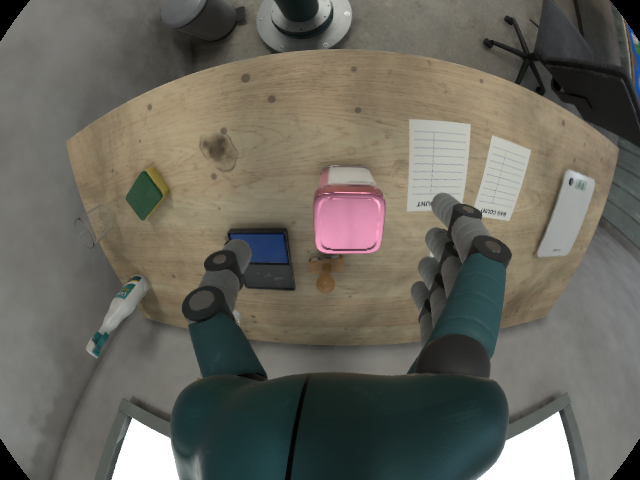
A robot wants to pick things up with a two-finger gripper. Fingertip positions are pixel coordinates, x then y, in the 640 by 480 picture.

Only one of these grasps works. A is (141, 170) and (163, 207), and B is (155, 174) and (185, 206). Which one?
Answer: A

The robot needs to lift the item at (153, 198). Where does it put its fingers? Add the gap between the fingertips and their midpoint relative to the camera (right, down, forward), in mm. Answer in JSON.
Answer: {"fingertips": [[143, 168], [170, 200]], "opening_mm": 87, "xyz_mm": [-306, -104, 339]}

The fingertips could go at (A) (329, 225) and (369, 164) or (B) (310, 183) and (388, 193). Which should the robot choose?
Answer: B

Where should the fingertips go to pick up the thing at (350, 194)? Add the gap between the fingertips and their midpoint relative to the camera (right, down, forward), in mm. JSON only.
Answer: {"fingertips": [[309, 205], [384, 191]], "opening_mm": 90, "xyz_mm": [31, -48, 256]}

